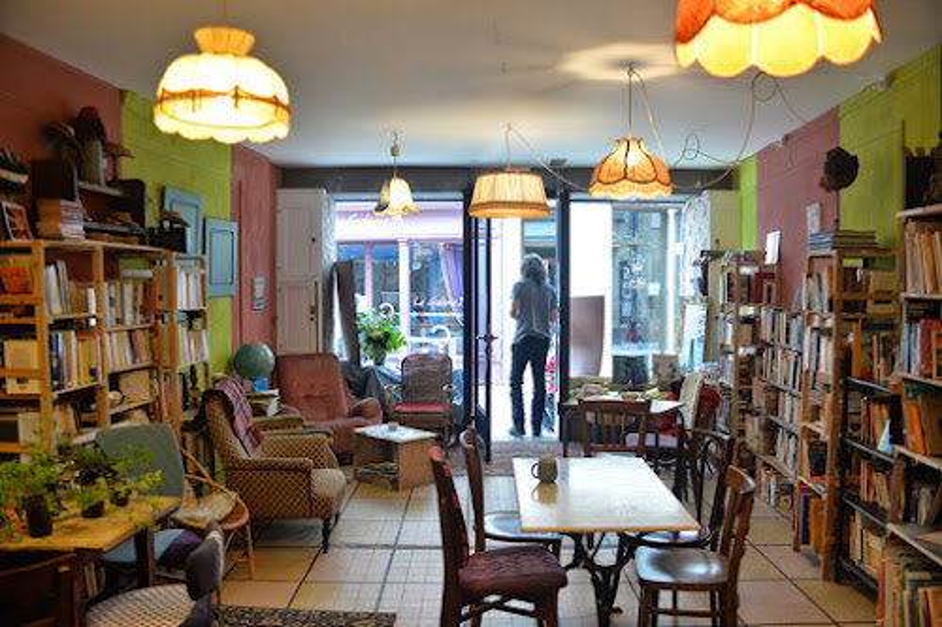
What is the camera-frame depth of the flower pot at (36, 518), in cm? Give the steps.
Edges: (35, 494), (42, 537)
Real span across the view ≈ 17.2 cm
Span in the image = √((42 - 35)² + (537 - 494)²) = 44 px
Focal length ≈ 780 px
Depth = focal length × real span / span in the image = 780 × 17.2 / 44 = 304.9 cm
